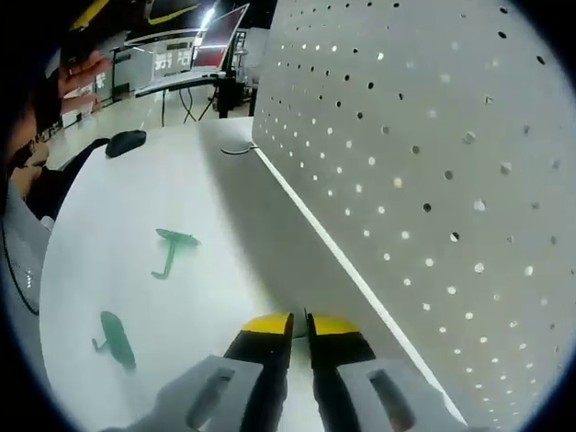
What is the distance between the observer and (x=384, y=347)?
0.121 metres

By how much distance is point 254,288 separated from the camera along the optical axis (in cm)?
15.0

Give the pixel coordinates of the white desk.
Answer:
(129, 244)

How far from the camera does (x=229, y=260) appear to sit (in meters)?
0.164

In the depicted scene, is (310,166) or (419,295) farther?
(310,166)

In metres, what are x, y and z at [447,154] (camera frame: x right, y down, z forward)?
(0.088, -0.035, 0.077)

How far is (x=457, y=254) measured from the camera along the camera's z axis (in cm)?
8.1

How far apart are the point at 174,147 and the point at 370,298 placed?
0.374m

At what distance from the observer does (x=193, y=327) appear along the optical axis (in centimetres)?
11.5

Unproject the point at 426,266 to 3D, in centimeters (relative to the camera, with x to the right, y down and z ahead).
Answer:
(9.1, 3.3, 10.2)

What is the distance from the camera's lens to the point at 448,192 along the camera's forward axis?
0.267ft

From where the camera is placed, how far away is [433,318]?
0.097 meters

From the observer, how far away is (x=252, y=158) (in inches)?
11.69

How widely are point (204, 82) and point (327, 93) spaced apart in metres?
0.471

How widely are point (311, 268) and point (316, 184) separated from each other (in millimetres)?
83

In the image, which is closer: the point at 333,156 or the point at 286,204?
the point at 333,156

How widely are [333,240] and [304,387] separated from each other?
5.41 inches

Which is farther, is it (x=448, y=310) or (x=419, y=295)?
(x=419, y=295)
